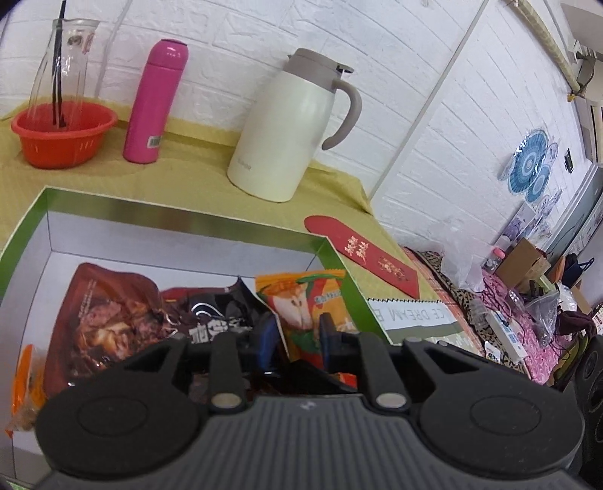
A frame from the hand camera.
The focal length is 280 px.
1. Distance of the spot at pixel (348, 209) relative to the box at (173, 213)?
A) 9.1 inches
B) 17.9 inches
B
2. Out of the spot at pixel (156, 313) and the box at (173, 213), which is closer in?
A) the spot at pixel (156, 313)
B) the box at (173, 213)
A
3. The spot at pixel (98, 248) vs the spot at pixel (507, 229), which is nearer the lens?
A) the spot at pixel (98, 248)
B) the spot at pixel (507, 229)
A
4. Who's closer to the camera, the spot at pixel (153, 233) or the spot at pixel (348, 209)?
A) the spot at pixel (348, 209)
B) the spot at pixel (153, 233)
B
5. How far would I have to move to get from the spot at pixel (153, 233) to the spot at pixel (156, 313) in a straight line?
A) 2.2 inches
B) 1.3 inches
C) 3.6 inches
C
6. what is distance of the spot at pixel (419, 53) to the camera
A) 31.7 inches
B) 19.1 inches
B
7. how far the spot at pixel (98, 248) from the spot at pixel (507, 229)
A) 18.7 inches
B) 40.2 inches
C) 58.9 inches
D) 27.4 inches
C
